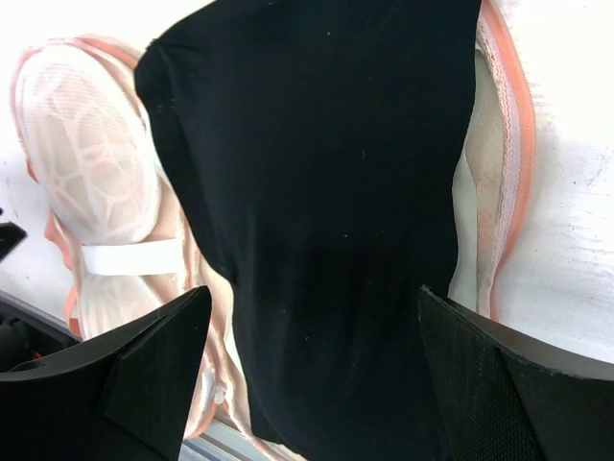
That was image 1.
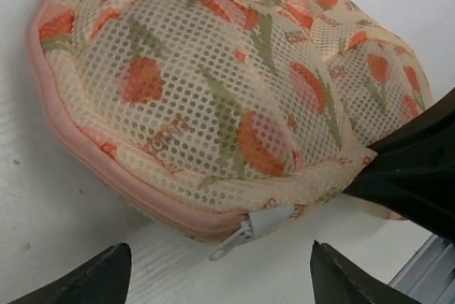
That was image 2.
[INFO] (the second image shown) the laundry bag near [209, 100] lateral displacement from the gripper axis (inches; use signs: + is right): -0.3
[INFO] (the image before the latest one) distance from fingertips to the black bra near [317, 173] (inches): 1.9
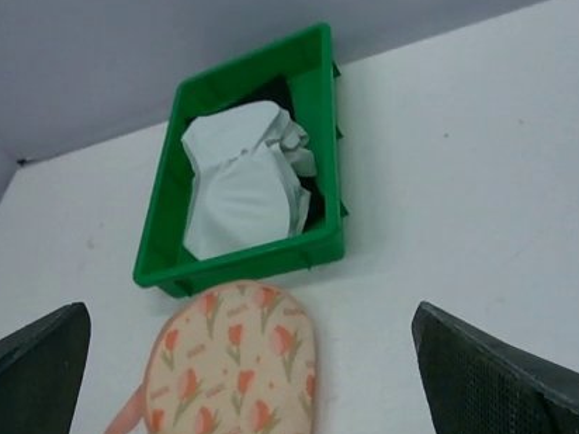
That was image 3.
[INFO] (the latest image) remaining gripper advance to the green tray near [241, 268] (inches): 10.7
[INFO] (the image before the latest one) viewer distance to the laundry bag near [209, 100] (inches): 6.5
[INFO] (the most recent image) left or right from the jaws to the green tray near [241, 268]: left
